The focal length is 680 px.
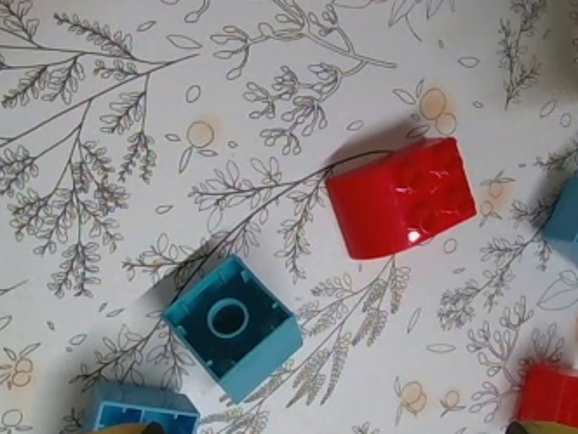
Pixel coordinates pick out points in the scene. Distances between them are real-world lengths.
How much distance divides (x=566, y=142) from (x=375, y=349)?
125 millimetres

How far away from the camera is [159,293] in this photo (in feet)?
0.761

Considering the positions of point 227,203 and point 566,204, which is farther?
point 566,204

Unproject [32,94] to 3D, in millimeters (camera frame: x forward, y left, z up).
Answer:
(212, 79, 38)

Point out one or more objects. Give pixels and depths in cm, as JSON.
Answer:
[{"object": "red brick", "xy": [401, 197], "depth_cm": 24.2}]

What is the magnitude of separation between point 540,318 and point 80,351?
0.192m

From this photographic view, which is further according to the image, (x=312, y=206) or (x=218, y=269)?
(x=312, y=206)

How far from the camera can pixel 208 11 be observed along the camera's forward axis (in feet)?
0.754

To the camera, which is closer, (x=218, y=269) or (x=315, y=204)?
(x=218, y=269)

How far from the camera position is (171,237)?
23.2 centimetres

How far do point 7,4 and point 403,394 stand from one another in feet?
0.652

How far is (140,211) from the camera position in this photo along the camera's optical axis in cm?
22.7

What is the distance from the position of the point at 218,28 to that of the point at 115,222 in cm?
7.4

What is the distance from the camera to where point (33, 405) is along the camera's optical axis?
0.220 meters

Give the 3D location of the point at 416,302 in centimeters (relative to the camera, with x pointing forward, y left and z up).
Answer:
(27.0, -5.1, -3.4)

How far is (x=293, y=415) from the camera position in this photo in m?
0.254

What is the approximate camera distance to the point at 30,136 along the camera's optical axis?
0.213 meters

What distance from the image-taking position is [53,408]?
22.2cm
